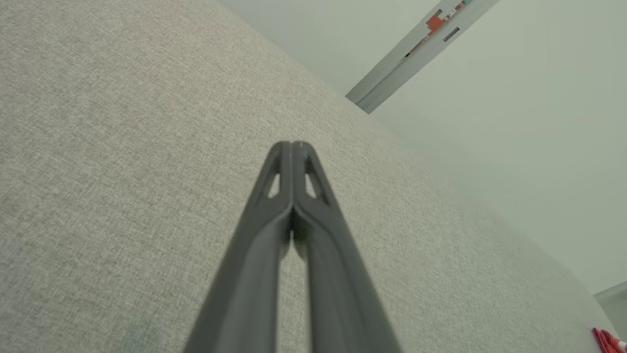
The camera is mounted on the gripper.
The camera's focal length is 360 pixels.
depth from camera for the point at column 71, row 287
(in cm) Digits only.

14.6

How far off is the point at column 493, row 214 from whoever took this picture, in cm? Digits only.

56.4

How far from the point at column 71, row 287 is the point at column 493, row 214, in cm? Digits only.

55.9

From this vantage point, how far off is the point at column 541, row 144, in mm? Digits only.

841

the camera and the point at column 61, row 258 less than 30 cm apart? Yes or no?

yes

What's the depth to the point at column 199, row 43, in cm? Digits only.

30.0

